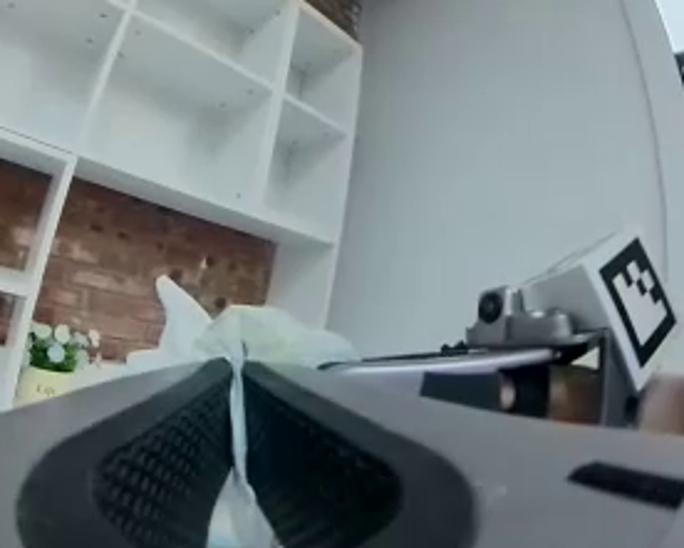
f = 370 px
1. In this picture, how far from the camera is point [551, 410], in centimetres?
17.5 centimetres
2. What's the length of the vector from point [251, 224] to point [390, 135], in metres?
0.731 metres
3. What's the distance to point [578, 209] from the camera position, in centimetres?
97.0 centimetres
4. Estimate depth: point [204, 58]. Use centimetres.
69.7 centimetres
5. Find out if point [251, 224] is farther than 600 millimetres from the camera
yep
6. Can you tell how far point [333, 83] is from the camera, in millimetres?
1121 millimetres
